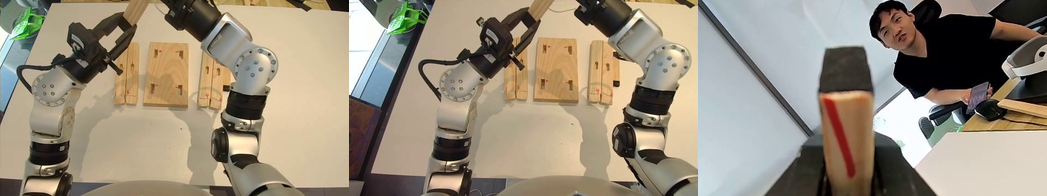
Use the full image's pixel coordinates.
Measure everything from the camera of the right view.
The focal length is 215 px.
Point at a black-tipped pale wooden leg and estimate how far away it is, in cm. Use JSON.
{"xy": [844, 131], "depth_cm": 5.6}
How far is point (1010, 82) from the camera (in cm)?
70.3
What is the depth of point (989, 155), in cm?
47.0
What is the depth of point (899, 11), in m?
0.901
